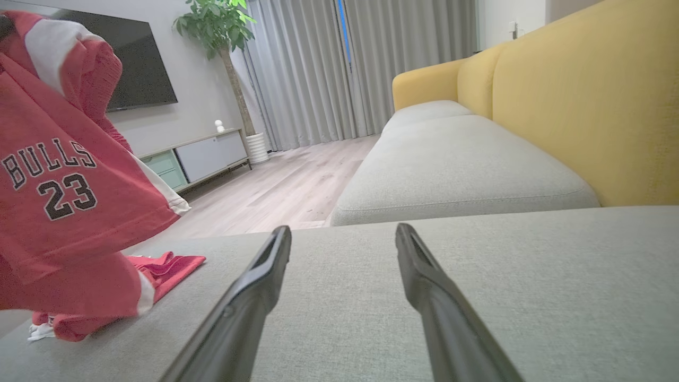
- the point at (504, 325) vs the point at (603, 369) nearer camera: The point at (603, 369)
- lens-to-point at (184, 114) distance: 2.67 metres
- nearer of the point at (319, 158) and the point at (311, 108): The point at (319, 158)
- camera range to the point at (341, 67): 3.36 metres
